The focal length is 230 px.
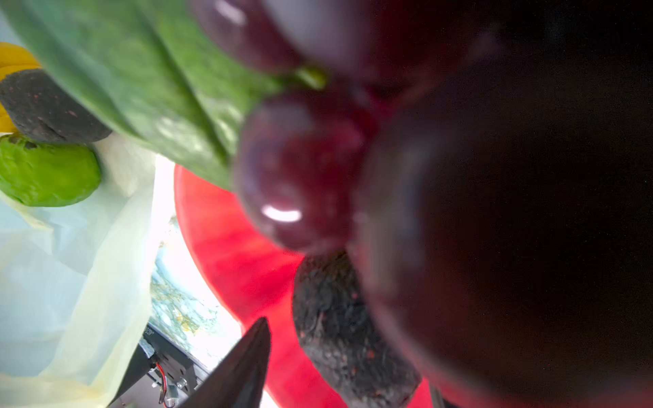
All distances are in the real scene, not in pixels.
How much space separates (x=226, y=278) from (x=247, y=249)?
15 millimetres

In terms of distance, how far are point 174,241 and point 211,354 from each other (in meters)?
0.144

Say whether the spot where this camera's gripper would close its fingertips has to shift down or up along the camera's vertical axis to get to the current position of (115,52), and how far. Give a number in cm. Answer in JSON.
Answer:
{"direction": "up", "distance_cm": 7.5}

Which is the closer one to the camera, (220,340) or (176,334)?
(220,340)

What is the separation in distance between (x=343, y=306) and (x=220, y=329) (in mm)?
230

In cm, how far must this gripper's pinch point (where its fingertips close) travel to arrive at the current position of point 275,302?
4.4

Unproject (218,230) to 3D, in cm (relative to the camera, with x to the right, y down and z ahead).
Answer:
(-5.9, 1.4, 10.7)

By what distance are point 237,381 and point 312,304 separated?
0.093ft

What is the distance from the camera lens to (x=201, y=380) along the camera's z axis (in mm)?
316

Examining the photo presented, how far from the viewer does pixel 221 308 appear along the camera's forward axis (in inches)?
8.79

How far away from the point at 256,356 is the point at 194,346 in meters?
0.289

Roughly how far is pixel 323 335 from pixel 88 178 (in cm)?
28.8

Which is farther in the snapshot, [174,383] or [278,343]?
[174,383]

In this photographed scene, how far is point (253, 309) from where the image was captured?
11.4 centimetres

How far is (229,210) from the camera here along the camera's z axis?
107 millimetres

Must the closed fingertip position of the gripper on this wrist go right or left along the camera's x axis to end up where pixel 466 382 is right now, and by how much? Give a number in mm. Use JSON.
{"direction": "right", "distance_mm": 25}

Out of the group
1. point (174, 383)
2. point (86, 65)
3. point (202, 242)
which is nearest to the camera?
point (86, 65)

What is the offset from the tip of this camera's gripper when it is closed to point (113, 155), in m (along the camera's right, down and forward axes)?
(-0.222, -0.089, 0.124)

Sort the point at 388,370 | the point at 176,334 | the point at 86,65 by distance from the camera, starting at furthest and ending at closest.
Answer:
1. the point at 176,334
2. the point at 388,370
3. the point at 86,65

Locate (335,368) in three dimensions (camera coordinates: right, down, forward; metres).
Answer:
(-0.003, 0.053, 0.075)

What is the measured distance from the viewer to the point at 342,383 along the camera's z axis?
0.076 m

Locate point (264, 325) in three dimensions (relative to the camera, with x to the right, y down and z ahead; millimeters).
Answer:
(-31, 46, 87)

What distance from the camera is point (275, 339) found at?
0.381 ft

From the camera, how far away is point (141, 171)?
20.6cm

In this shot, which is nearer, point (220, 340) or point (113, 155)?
point (113, 155)

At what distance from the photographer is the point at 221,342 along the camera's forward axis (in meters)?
0.248

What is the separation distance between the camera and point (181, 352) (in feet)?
1.022
